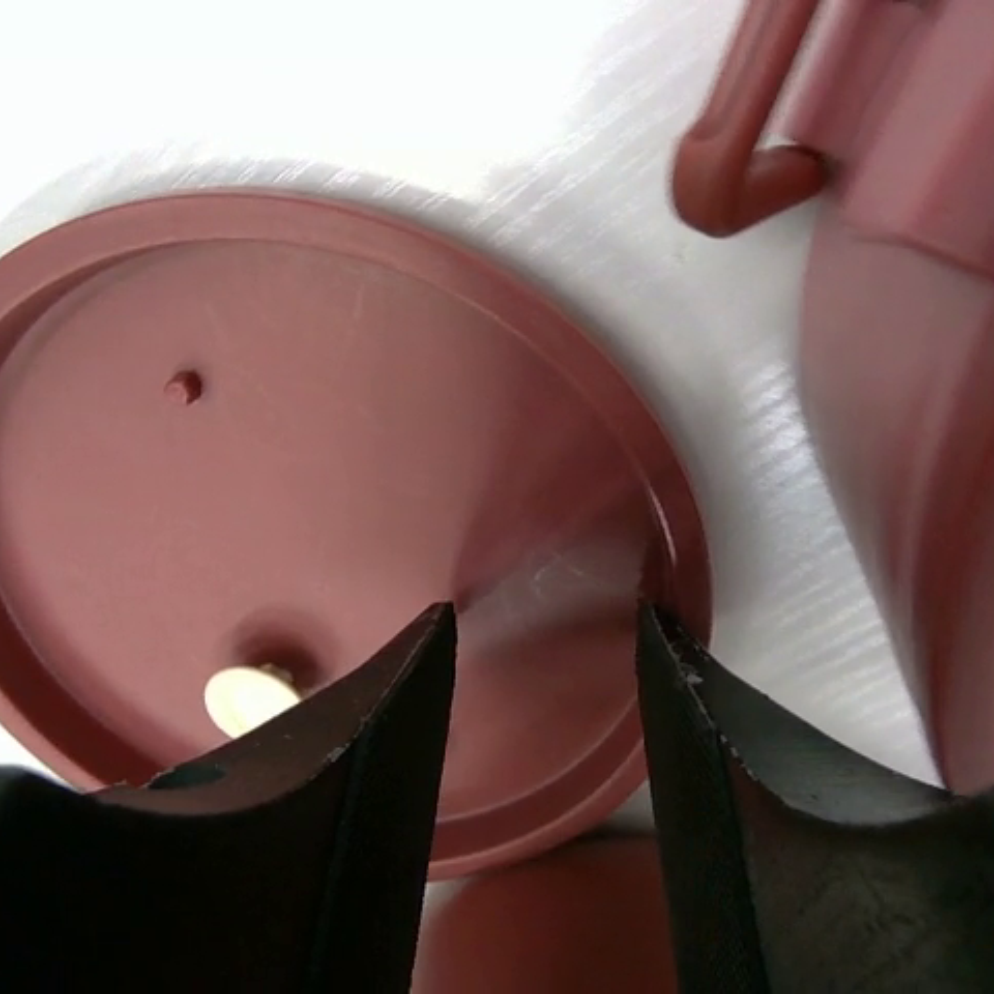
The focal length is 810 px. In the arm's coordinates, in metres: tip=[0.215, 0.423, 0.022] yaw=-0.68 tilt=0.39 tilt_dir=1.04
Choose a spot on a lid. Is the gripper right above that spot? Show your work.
Lid: at (218, 433)
Spot straight below the gripper: (543, 597)
Error right in the image ≈ -0.057 m
Error up in the image ≈ 0.031 m
Image right, in the arm's axes = (cos(yaw), sin(yaw)) = (cos(-0.68), sin(-0.68)) = (0.778, -0.629)
Image up, in the arm's axes = (-sin(yaw), cos(yaw)) = (0.629, 0.778)
Move = error right * image right + error up * image up = -0.057 * (0.778, -0.629) + 0.031 * (0.629, 0.778) = (-0.025, 0.060) m
New position = tip + move = (0.215, 0.423) + (-0.025, 0.060) = (0.190, 0.483) m
Distance to move = sqrt((-0.025)^2 + 0.060^2) = 0.065 m
Lined up (within 0.02 m)? 0.065 >= 0.02, so no
